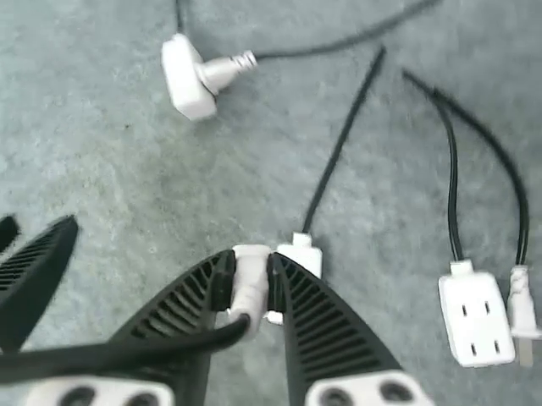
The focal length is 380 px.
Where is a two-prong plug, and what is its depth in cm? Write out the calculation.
Pixel: (250, 292)
Endpoints: (233, 288), (268, 292)
Size in the image = sqrt((268 - 233)^2 + (292 - 288)^2) = 35 px
Physical size: about 1.1 cm
Depth = focal length * physical size / size in the image = 380 * 1.1 / 35 = 11.9 cm
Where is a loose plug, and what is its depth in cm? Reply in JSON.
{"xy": [521, 296], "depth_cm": 21.2}
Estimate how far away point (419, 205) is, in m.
0.238
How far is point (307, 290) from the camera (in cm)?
10.7
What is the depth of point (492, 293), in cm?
21.0
